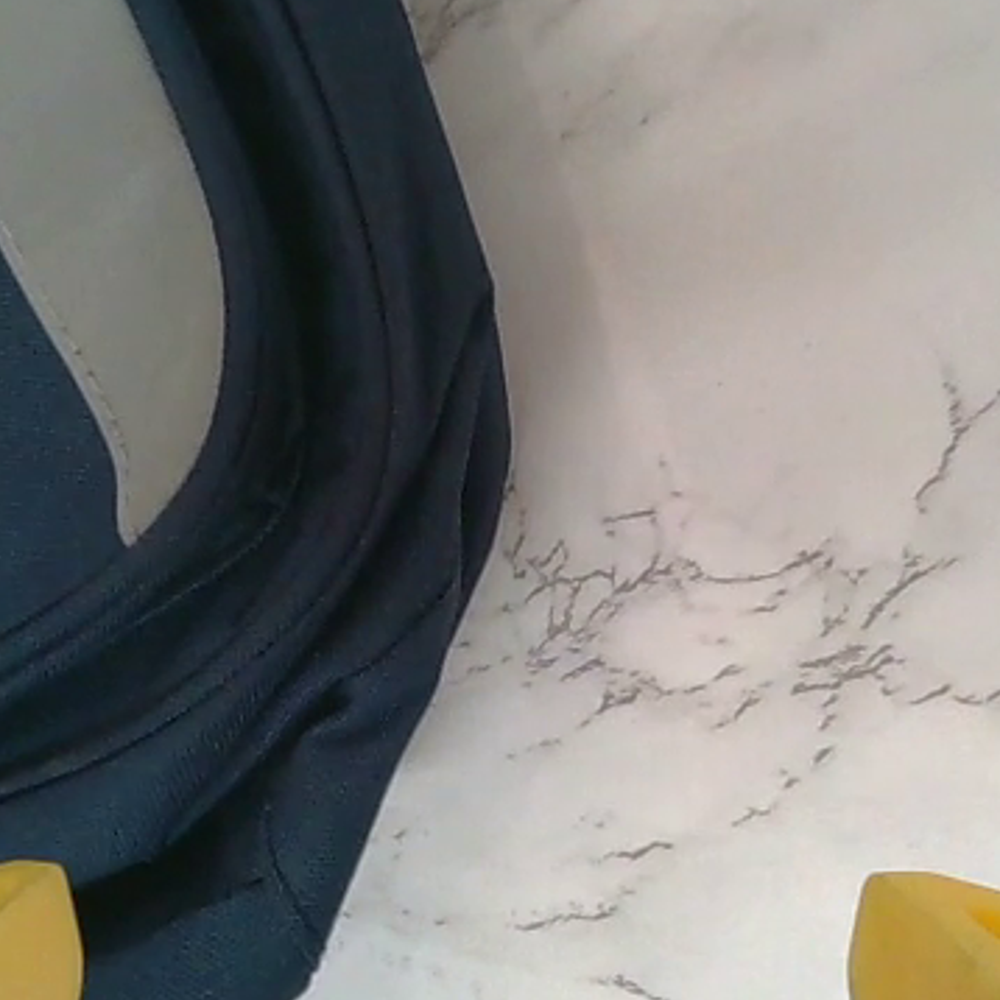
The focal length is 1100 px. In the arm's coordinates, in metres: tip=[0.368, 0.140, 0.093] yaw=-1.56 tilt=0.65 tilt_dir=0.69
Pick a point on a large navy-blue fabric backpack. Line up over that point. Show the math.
Large navy-blue fabric backpack: pixel (138, 177)
Spot straight below the gripper: (693, 743)
Offset right in the picture ≈ -0.061 m
Offset up in the picture ≈ 0.080 m
Picture right, in the arm's axes = (cos(yaw), sin(yaw)) = (cos(-1.56), sin(-1.56)) = (0.011, -1.000)
Picture up, in the arm's axes = (-sin(yaw), cos(yaw)) = (1.000, 0.011)
Move = offset right × picture right + offset up × picture up = -0.061 × (0.011, -1.000) + 0.080 × (1.000, 0.011) = (0.079, 0.062) m
Target = tip + move = (0.368, 0.140) + (0.079, 0.062) = (0.447, 0.202) m
Distance to move = √(0.079² + 0.062²) = 0.100 m
Lined up already (within 0.02 m)? 0.100 ≥ 0.02, so no
